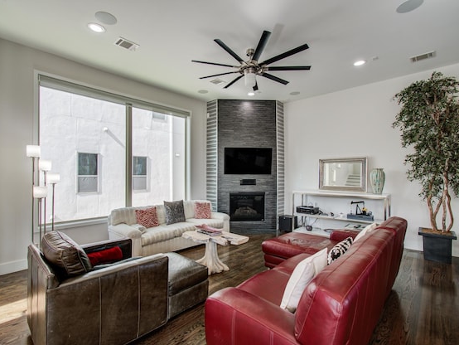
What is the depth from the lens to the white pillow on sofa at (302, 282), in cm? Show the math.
Edge pixels: (325, 247), (282, 308)
Physical size across the line of sight ≈ 46.2 cm
Size in the image = √((325 − 282)² + (308 − 247)²) = 75 px
Focal length ≈ 230 px
Distance from the camera = focal length × physical size ÷ size in the image = 230 × 46.2 ÷ 75 = 141.7 cm
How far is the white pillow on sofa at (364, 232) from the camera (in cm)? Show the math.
Edge pixels: (353, 240), (377, 224)
Physical size across the line of sight ≈ 29.0 cm
Size in the image = √((377 − 353)² + (240 − 224)²) = 29 px
Distance from the camera = focal length × physical size ÷ size in the image = 230 × 29.0 ÷ 29 = 230.0 cm
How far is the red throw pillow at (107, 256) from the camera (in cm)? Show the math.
Edge pixels: (89, 260), (122, 252)
Physical size across the line of sight ≈ 34.2 cm
Size in the image = √((122 − 89)² + (260 − 252)²) = 34 px
Distance from the camera = focal length × physical size ÷ size in the image = 230 × 34.2 ÷ 34 = 231.4 cm
